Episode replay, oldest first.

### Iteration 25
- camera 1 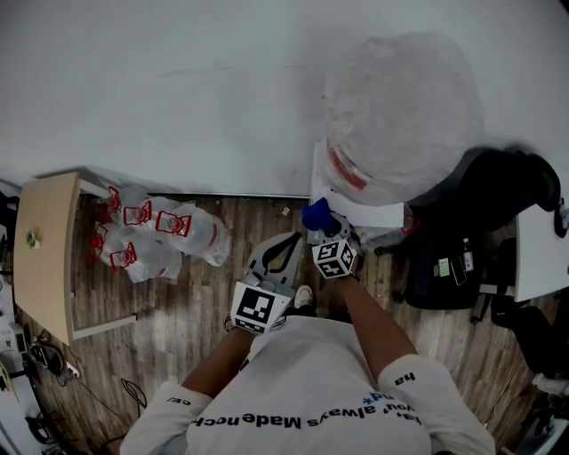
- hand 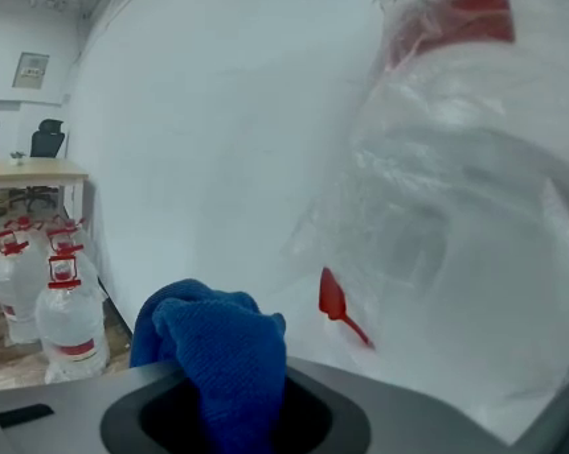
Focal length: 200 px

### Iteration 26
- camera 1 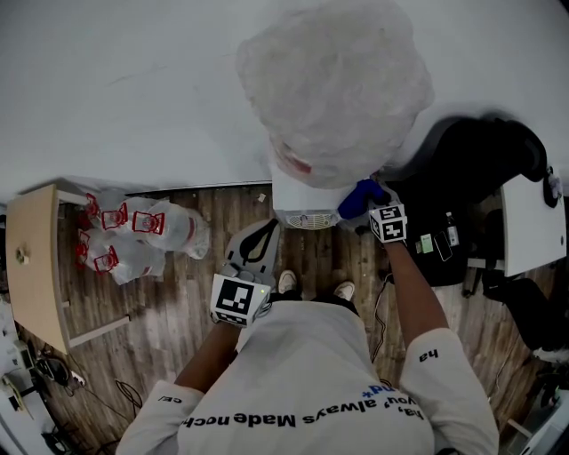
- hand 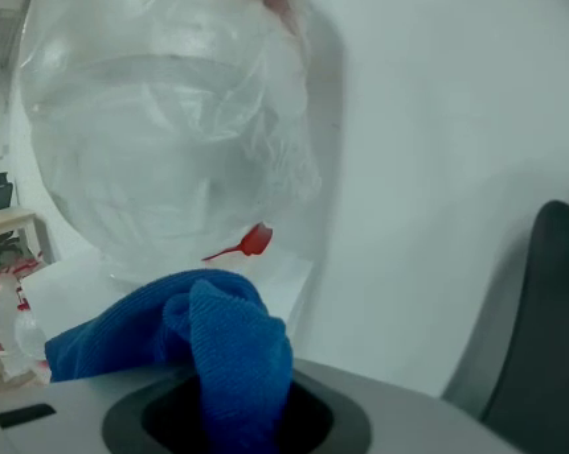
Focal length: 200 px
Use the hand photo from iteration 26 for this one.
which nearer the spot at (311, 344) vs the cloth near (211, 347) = the cloth near (211, 347)
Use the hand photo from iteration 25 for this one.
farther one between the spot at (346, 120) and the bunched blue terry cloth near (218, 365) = the spot at (346, 120)
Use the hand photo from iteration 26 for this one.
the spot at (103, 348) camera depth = 2.2in
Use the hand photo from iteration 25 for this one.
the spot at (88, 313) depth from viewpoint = 17.4in
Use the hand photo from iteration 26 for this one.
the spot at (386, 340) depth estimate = 10.4in
